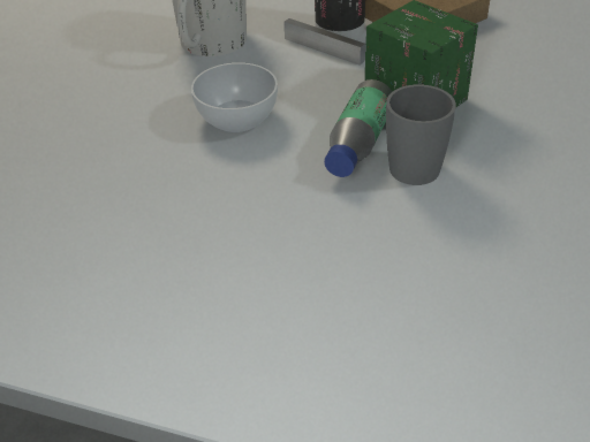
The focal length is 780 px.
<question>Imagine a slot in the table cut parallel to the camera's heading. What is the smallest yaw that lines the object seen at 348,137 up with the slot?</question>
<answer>Approximately 22°</answer>
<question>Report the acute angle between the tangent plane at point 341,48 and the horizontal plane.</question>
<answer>Approximately 89°</answer>
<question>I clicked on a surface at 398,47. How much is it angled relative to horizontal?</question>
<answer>Approximately 90°</answer>
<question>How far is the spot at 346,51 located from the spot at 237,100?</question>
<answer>Approximately 15.4 centimetres</answer>
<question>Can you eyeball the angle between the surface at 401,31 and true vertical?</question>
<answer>Approximately 90°</answer>
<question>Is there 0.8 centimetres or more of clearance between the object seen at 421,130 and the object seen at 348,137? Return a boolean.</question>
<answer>True</answer>
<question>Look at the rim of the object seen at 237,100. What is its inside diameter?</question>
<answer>Approximately 8.7 centimetres</answer>
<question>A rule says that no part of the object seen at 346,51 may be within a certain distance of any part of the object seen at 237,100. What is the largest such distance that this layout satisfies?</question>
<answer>Approximately 12.3 centimetres</answer>
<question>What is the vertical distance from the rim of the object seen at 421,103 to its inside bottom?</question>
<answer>Approximately 7.5 centimetres</answer>
